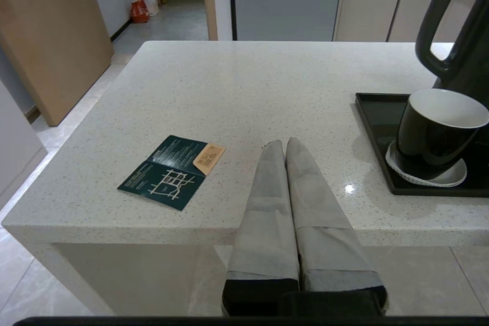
Should the white saucer @ 453,177 be slid right or left to be centred horizontally, assuming the camera doesn't move?
A) right B) left
Answer: B) left
The cup @ 432,134 needs to end up where the white saucer @ 453,177 is; how far left/right, up/down and forward/back should it go by the camera's axes?
A) right 5.4 centimetres, down 5.2 centimetres, forward 4.5 centimetres B) left 5.4 centimetres, down 5.2 centimetres, forward 4.5 centimetres C) left 5.4 centimetres, up 5.2 centimetres, forward 4.5 centimetres D) right 5.4 centimetres, up 5.2 centimetres, forward 4.5 centimetres
Answer: A) right 5.4 centimetres, down 5.2 centimetres, forward 4.5 centimetres
